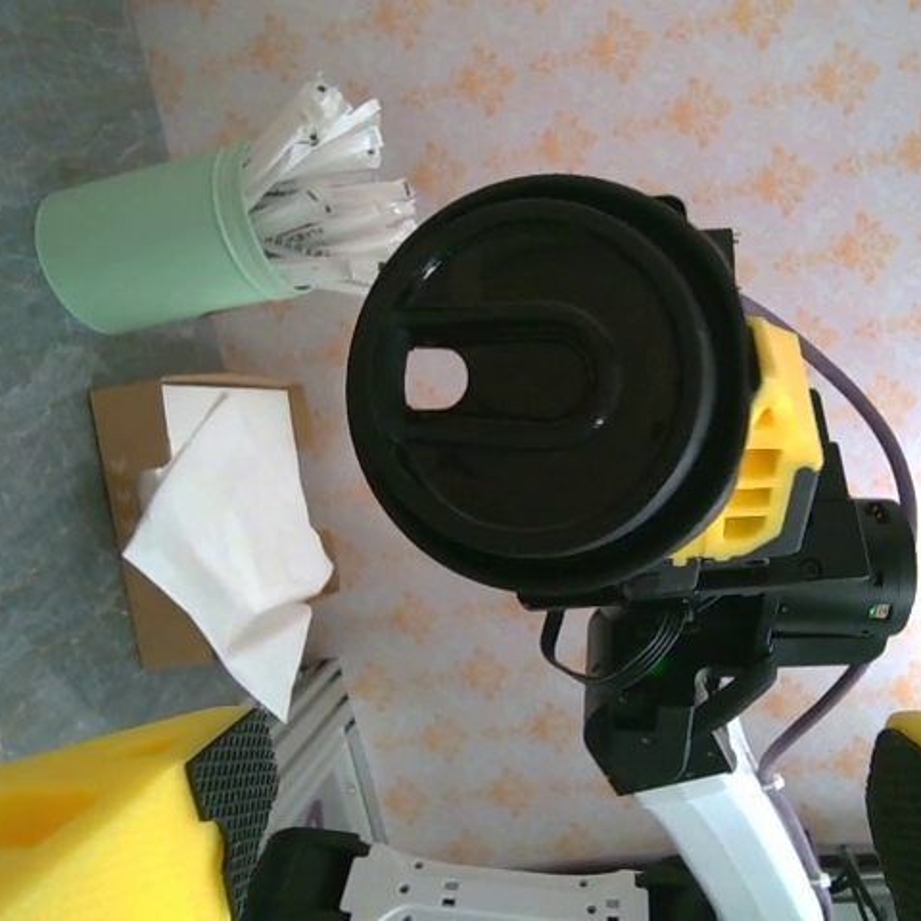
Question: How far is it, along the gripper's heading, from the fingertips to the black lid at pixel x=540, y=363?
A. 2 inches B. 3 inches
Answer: B. 3 inches

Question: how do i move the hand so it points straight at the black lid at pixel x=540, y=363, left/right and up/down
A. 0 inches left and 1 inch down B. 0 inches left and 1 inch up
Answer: B. 0 inches left and 1 inch up

